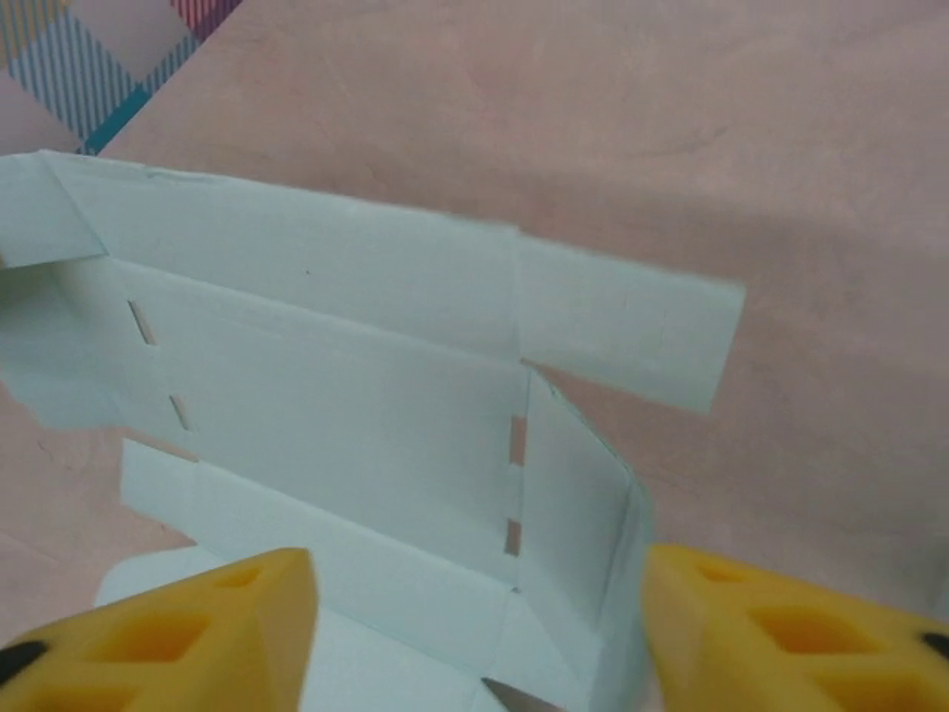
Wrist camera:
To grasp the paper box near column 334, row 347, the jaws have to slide left.
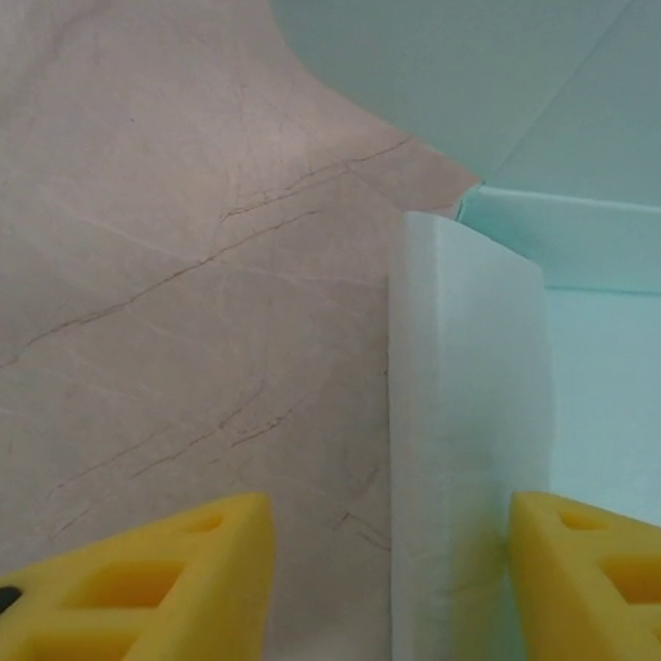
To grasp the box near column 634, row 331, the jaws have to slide right.
